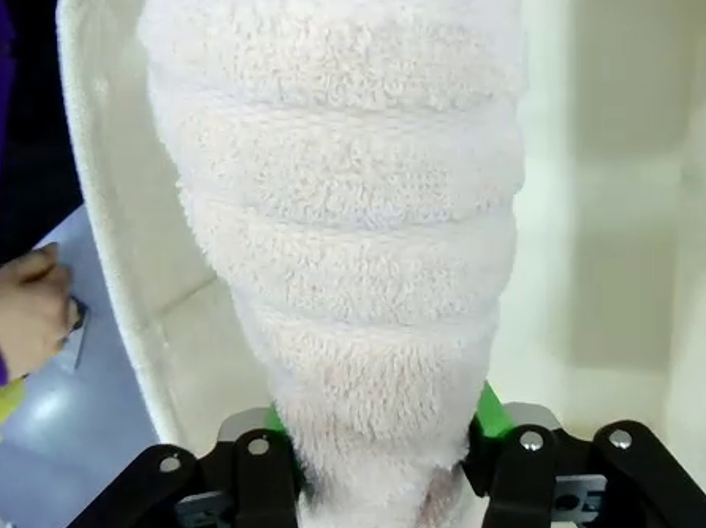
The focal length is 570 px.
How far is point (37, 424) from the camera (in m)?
1.94
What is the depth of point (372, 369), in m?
0.10
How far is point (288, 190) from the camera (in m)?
0.09
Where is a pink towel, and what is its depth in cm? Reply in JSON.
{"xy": [342, 192], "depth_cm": 8.7}
